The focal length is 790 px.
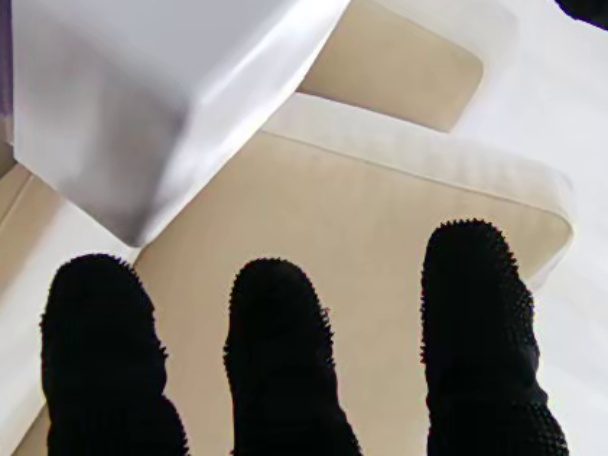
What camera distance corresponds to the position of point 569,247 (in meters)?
0.478

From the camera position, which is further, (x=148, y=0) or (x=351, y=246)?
(x=351, y=246)

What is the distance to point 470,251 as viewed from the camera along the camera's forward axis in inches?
4.78

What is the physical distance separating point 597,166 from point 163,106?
44.6 centimetres

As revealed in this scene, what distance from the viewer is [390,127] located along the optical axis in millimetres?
494

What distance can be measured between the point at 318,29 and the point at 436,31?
1.340 feet

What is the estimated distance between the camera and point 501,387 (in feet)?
0.365

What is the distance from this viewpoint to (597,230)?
0.487 meters

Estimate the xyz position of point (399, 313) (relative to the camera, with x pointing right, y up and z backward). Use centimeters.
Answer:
(5.5, -4.9, -45.4)

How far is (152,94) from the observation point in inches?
4.17

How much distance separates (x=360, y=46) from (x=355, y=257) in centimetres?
14.3

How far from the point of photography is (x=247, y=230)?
463mm

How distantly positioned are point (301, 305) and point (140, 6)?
0.051 metres

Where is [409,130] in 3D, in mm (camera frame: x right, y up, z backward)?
(66, 61, -495)

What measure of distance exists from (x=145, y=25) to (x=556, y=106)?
45.0 cm

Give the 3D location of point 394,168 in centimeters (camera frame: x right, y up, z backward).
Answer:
(5.6, 3.7, -48.5)

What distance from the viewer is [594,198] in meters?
0.494

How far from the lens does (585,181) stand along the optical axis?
1.632 ft

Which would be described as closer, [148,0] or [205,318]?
[148,0]

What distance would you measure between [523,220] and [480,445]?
1.279 feet
